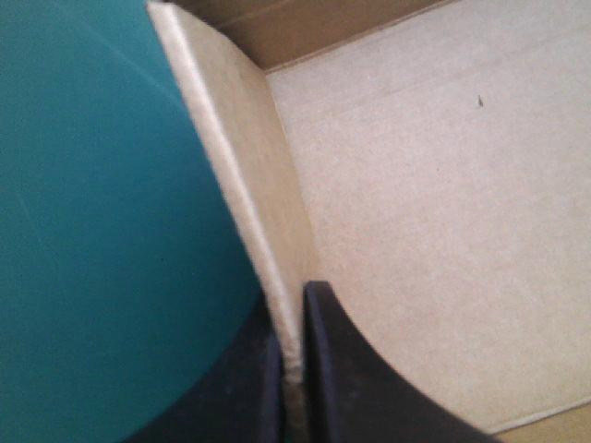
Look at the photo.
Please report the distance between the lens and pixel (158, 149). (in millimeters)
171 mm
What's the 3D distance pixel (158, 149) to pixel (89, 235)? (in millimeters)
44 mm
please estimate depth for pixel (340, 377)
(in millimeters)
75 mm
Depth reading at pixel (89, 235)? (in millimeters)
178 mm
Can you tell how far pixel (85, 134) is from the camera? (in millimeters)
172 mm
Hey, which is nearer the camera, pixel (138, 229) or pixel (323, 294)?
pixel (323, 294)
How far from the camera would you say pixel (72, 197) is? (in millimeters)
175 mm
